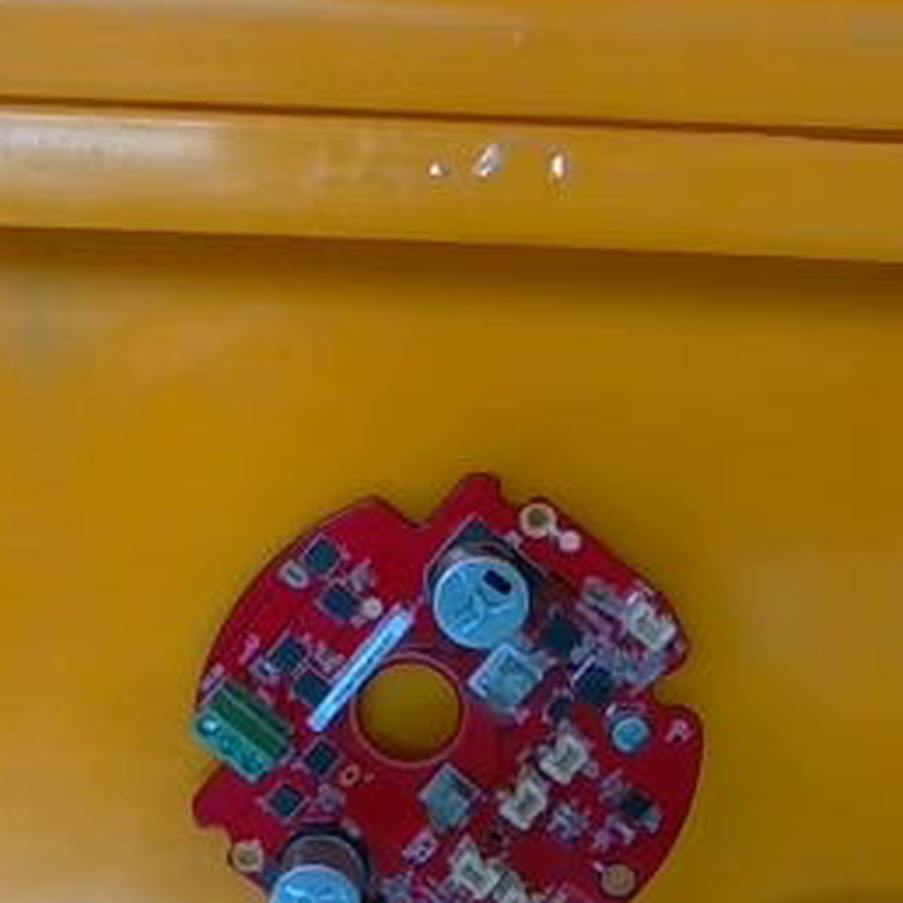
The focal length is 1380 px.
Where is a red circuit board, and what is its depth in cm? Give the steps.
Location: (558, 775)
Endpoints: (264, 575), (639, 891)
Span in pixels = sqrt((639 - 264)^2 + (891 - 575)^2) = 490 px
True span ≈ 9.1 cm
Depth = focal length * true span / span in pixels = 1380 * 9.1 / 490 = 25.6 cm
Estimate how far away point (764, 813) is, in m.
0.268
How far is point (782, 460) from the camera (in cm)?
25.0
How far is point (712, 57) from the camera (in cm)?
17.2
